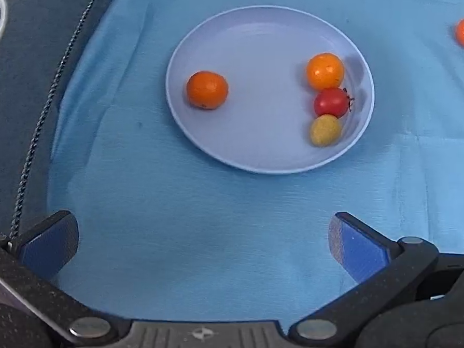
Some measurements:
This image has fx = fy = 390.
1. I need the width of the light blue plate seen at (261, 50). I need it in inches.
7.6 in or so.
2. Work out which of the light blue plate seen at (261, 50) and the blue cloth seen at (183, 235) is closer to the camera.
Looks like the blue cloth.
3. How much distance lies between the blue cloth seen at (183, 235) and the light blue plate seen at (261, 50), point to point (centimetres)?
approx 19.8 cm
